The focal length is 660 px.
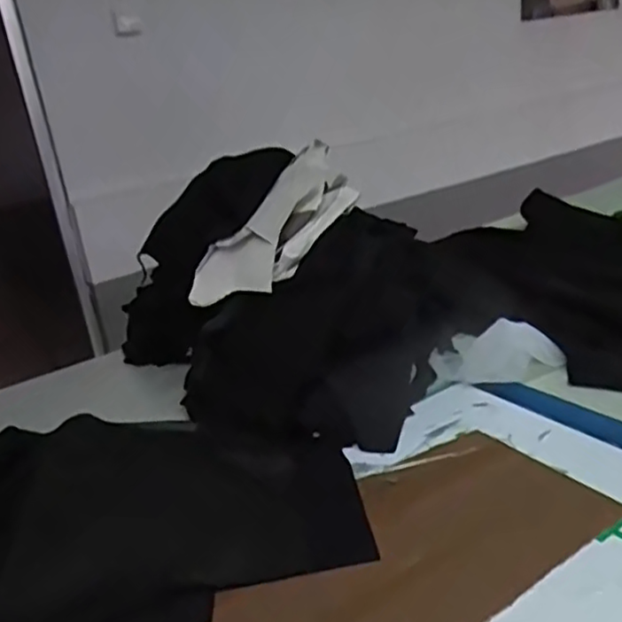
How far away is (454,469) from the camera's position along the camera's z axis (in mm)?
541

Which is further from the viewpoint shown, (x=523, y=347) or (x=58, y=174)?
(x=58, y=174)

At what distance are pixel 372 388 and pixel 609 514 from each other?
8.84 inches

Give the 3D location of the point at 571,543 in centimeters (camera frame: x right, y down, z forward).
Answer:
(17.6, 15.7, 44.7)

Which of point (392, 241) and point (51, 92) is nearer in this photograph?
point (392, 241)

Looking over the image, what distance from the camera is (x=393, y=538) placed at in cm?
47.1

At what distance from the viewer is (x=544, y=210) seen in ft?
3.758

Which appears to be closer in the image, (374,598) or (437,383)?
(374,598)

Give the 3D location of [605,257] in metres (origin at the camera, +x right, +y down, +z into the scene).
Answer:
(0.483, -0.088, 1.084)

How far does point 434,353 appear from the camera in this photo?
0.723 meters

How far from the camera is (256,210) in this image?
0.726 meters

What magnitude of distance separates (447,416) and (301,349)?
0.150 meters

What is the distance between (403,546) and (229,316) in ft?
1.008

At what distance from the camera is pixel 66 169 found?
2.093m

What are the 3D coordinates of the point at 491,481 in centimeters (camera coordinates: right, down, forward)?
(14.1, 13.3, 51.5)

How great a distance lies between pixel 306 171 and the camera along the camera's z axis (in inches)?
28.39

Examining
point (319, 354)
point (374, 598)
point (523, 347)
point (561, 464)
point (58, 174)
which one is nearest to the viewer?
point (374, 598)

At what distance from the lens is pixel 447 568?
1.431 ft

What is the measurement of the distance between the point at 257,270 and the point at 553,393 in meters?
0.315

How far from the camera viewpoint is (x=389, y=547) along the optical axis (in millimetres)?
464

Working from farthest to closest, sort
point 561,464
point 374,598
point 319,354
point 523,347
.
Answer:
point 523,347, point 319,354, point 561,464, point 374,598

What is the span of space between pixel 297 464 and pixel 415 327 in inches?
7.62

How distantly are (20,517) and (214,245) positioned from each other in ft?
1.082
